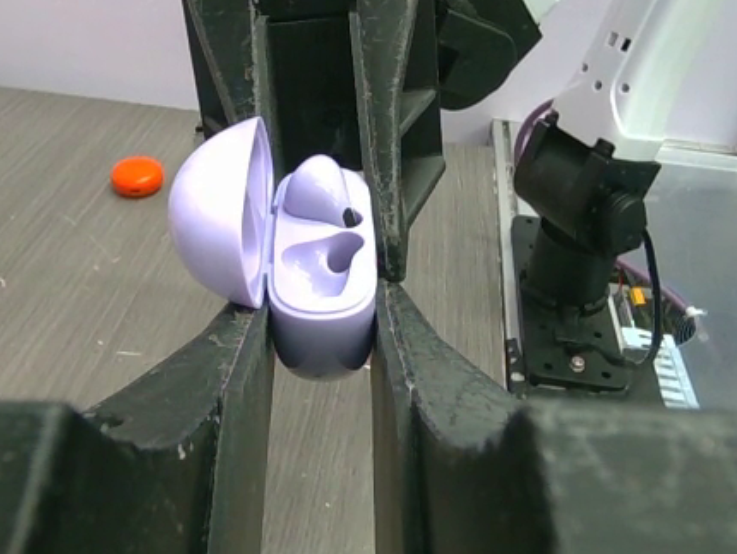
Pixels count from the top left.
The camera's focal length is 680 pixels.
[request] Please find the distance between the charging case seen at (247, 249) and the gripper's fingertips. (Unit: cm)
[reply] 3.5 cm
